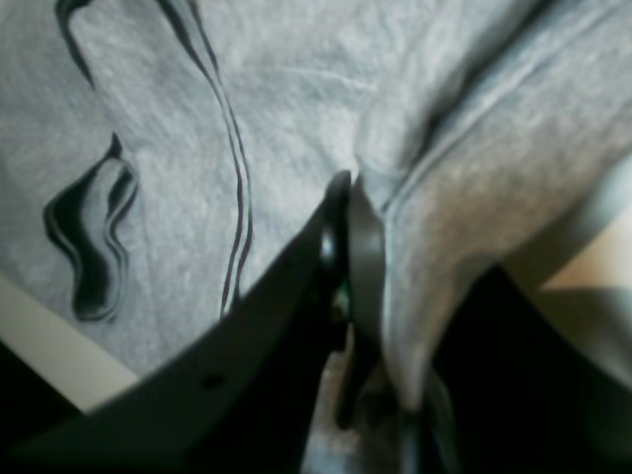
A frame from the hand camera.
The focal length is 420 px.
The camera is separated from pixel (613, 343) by 3.7 inches.
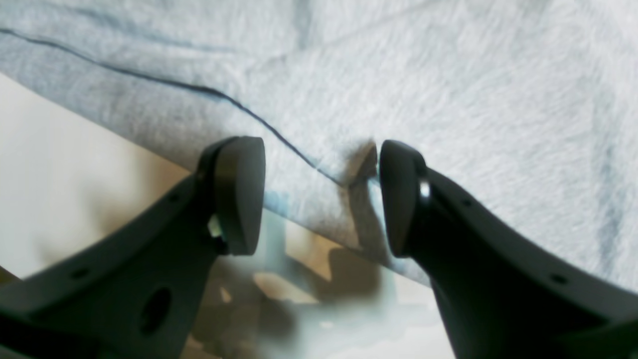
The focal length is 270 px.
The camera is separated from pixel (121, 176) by 4.5 inches.
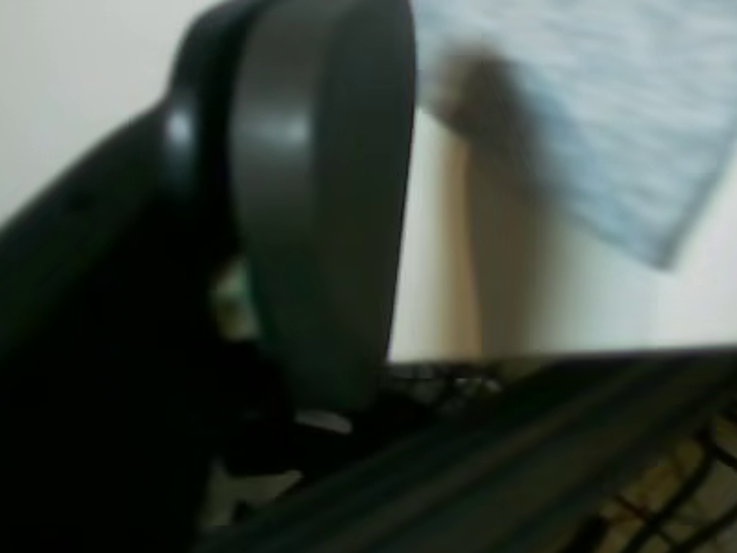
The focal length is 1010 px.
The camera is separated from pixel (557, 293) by 5.6 inches.
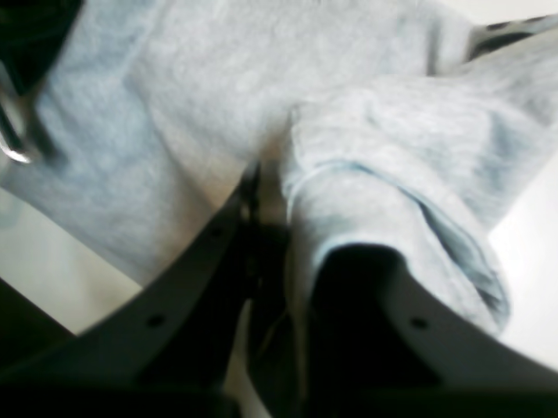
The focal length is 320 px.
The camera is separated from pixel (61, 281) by 9.3 inches.
